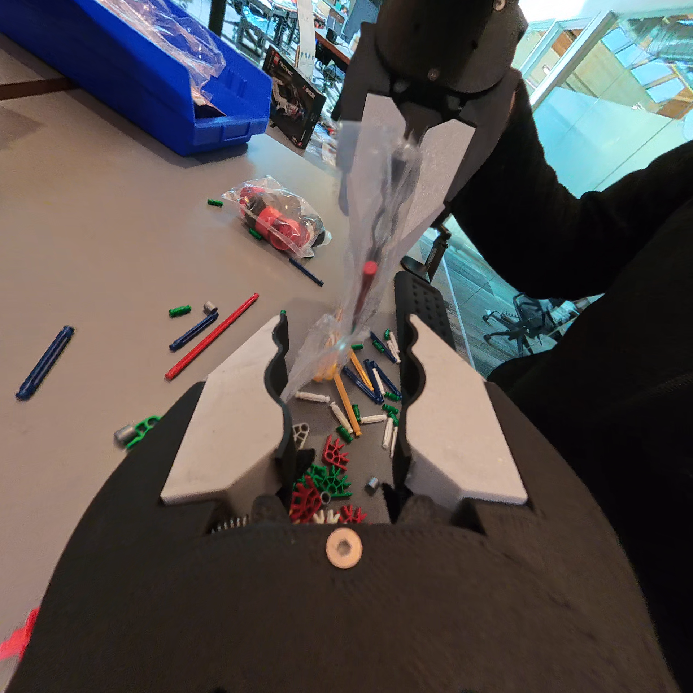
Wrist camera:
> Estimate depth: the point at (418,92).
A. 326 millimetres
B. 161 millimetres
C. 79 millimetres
B. 161 millimetres
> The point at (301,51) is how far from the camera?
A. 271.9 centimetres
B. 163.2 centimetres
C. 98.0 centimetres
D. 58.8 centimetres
B. 163.2 centimetres
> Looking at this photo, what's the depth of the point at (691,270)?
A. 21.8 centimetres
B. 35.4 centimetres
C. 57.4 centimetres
A. 21.8 centimetres
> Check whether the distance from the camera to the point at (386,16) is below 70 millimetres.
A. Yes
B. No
B. No
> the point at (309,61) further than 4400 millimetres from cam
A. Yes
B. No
B. No
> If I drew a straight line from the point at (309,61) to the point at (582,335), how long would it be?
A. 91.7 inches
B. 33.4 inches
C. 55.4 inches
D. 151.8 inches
A. 91.7 inches
